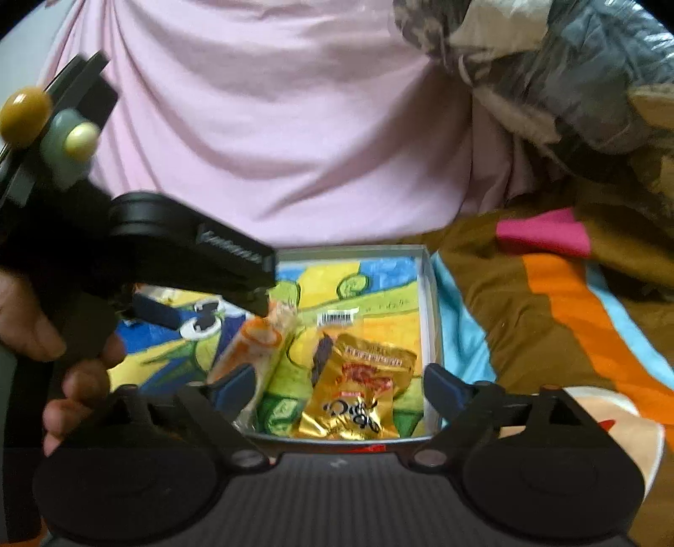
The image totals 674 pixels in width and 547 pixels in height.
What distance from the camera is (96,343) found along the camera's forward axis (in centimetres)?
10.9

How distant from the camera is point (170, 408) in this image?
74 millimetres

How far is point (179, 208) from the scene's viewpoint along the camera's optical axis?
0.105 m

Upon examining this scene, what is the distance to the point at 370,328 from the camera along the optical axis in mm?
278

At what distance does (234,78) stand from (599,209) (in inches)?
21.13

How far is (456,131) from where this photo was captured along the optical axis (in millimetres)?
423

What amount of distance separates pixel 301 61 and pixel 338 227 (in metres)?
0.282

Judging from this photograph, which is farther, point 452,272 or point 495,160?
point 495,160

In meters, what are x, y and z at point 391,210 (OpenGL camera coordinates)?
(0.070, 0.111, -0.410)

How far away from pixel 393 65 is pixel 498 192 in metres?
0.261

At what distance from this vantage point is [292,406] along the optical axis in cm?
21.0

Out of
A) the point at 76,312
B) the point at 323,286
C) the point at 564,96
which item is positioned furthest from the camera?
the point at 323,286

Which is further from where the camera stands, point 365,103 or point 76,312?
point 365,103

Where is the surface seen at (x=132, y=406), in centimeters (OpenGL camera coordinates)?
(-5.8, -3.2, -6.9)

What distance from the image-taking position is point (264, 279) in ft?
0.494

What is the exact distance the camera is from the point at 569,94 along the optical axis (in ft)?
0.581

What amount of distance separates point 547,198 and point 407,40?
0.953ft

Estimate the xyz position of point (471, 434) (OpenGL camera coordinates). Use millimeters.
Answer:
(31, -33, -63)

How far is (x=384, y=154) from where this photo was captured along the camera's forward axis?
42.4 cm

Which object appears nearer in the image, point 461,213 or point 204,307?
point 204,307

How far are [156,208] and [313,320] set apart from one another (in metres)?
0.216

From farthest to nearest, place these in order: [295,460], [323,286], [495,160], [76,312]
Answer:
[495,160], [323,286], [76,312], [295,460]

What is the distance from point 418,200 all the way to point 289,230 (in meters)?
0.183
